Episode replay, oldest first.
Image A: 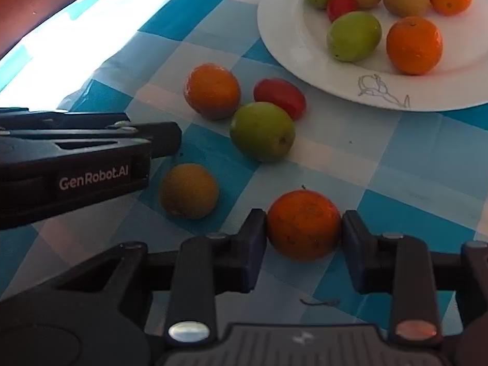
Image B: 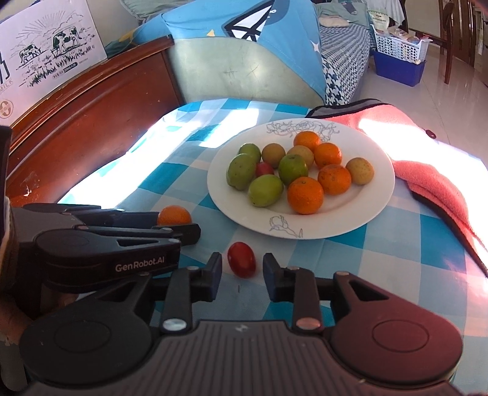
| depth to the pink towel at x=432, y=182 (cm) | 15.8 |
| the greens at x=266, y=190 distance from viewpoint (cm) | 19.9 |
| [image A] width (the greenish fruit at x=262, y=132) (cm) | 3.3 |
